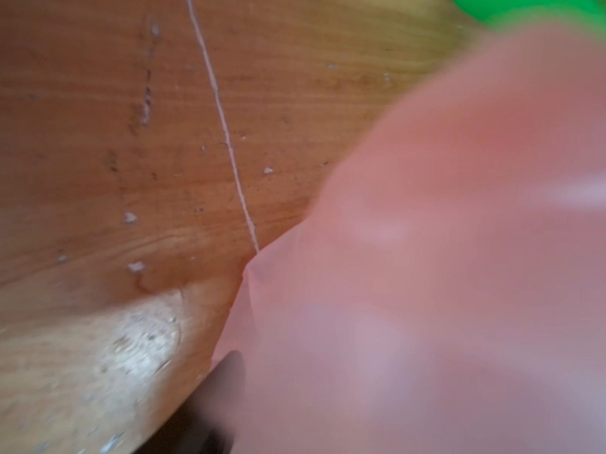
quick q: the surface at 438,407 farther from cam than the surface at 67,404? Reply YES or NO.
=> NO
Tell me how far into the scene the surface at 313,177 sits, measured from the camera. Report lengths in centimetres. No need to be exact.
=> 13 cm
Which is the far one, the surface at 438,46 or the surface at 194,149?
=> the surface at 438,46
what depth is the surface at 89,354 at
Report lengths in centimetres. No need to be exact.
=> 11 cm
Along the viewing direction, how far away is the surface at 217,78 in centimetres? No need to be exact.
=> 10 cm
